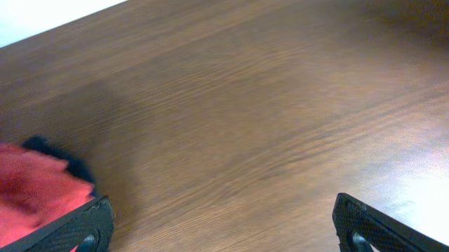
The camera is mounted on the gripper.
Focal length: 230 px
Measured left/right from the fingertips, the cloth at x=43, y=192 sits 7.9 in to the left.
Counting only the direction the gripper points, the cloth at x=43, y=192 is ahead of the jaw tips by 4.8 in.
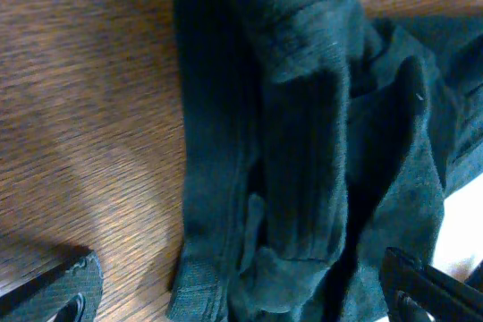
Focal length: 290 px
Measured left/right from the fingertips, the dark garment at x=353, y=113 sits 1.9 in to the right.
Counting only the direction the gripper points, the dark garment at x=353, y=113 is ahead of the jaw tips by 1.9 in.
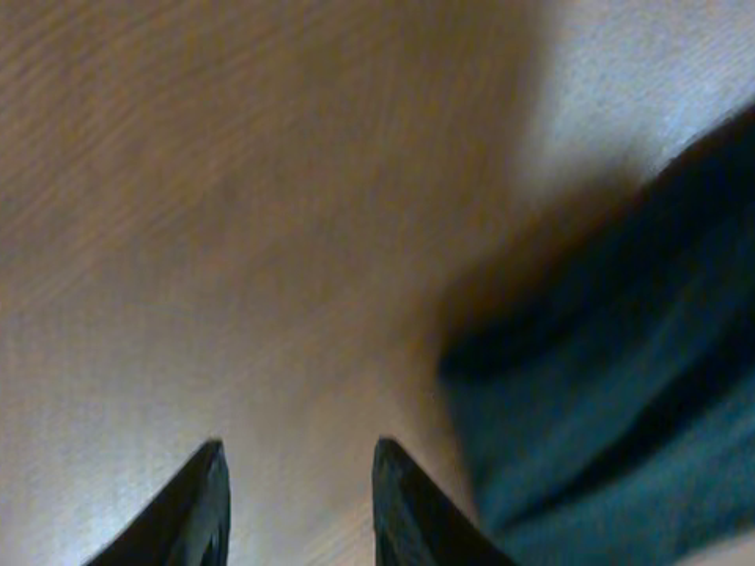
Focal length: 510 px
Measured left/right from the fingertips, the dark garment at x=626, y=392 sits 4.7 in to the right.
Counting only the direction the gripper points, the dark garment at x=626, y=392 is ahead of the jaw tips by 3.1 in.
